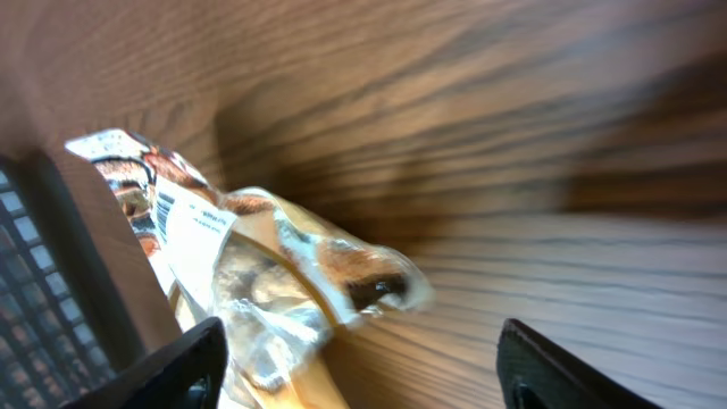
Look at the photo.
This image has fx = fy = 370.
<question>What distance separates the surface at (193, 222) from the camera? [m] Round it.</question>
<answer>0.14 meters.</answer>
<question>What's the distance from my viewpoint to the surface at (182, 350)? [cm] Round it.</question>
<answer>7 centimeters.</answer>
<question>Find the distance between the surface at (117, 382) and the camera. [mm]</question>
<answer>62 millimeters.</answer>
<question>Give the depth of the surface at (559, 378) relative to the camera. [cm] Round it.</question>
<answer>7 centimeters.</answer>
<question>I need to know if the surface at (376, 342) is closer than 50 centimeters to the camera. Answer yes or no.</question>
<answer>Yes.</answer>
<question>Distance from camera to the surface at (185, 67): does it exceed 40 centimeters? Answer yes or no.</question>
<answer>No.</answer>
